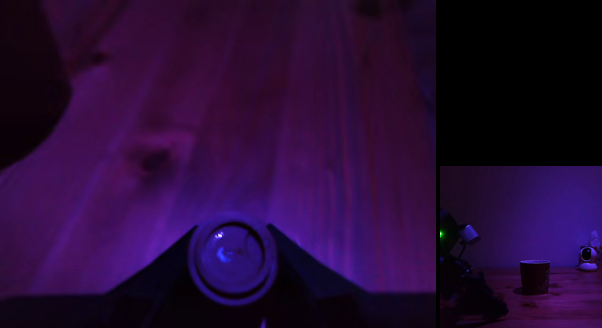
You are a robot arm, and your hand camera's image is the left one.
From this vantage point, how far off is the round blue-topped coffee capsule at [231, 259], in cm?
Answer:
It's 9.4 cm away.
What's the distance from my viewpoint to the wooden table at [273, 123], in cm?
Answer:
It's about 18.4 cm away.
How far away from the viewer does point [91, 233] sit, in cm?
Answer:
I'd estimate 14.2 cm.
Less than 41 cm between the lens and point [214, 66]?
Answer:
yep
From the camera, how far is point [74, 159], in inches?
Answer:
It's roughly 6.5 in from the lens.
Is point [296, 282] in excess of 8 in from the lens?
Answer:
nope
